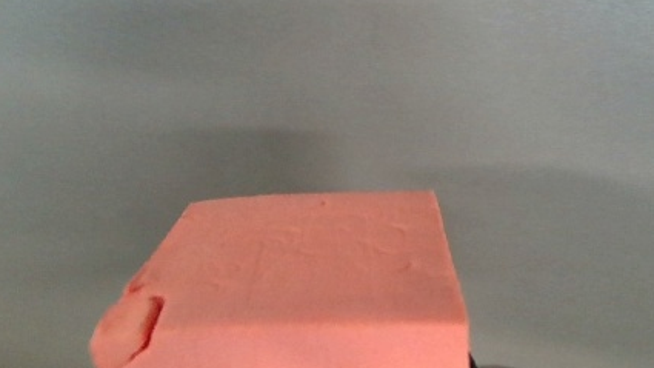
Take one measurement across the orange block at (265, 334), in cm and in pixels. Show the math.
Actual size ≈ 6.1 cm
Opposite edges: (94, 334), (467, 334)
Apparent size = 467 − 94 = 373 px
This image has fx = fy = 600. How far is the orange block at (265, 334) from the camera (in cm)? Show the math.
Depth = focal length × actual size ÷ apparent size = 600 × 6.1 ÷ 373 = 9.8 cm
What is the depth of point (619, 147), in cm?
22.6
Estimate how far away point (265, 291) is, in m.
0.10
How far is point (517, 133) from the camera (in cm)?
22.9
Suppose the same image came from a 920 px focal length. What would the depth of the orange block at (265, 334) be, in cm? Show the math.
Depth = focal length × actual size ÷ apparent size = 920 × 6.1 ÷ 373 = 15.0 cm
